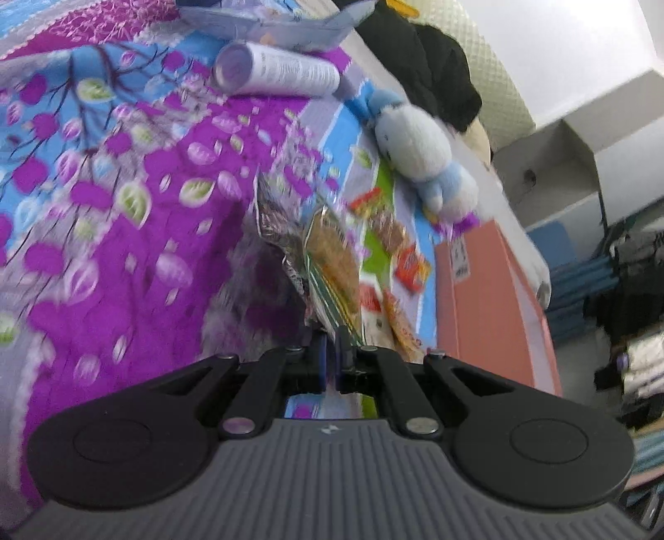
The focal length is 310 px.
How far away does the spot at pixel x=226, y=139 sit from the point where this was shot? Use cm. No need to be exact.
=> 23 cm
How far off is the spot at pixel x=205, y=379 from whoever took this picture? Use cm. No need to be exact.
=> 8 cm
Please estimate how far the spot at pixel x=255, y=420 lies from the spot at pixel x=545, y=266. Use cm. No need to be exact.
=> 137 cm
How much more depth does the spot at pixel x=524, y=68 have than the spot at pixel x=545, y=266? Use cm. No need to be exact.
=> 36 cm
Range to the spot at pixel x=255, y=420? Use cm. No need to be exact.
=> 6 cm
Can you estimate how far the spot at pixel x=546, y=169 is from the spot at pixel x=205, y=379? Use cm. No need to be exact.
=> 259 cm
